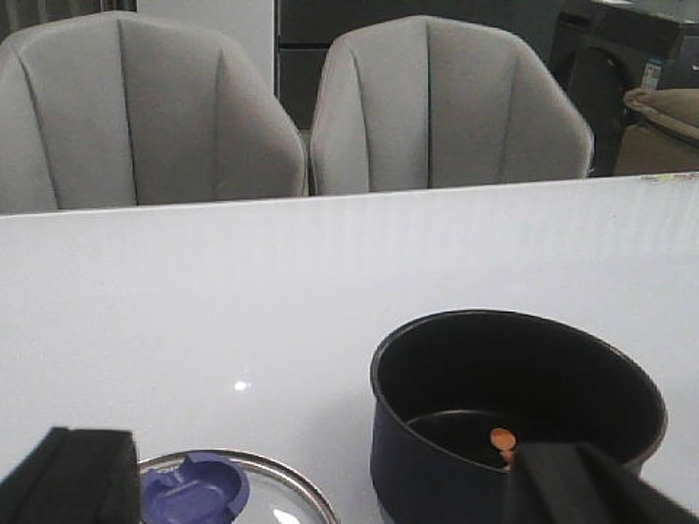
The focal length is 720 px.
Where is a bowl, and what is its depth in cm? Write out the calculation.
Pixel: (457, 374)
Edge pixels: (384, 509), (593, 336)
Apparent size = √((593 - 384)² + (509 - 336)²) = 271 px
Physical size ≈ 17.9 cm
Depth = focal length × physical size / apparent size = 720 × 17.9 / 271 = 47.6 cm
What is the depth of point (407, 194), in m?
0.95
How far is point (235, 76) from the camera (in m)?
1.08
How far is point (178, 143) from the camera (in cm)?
110.3
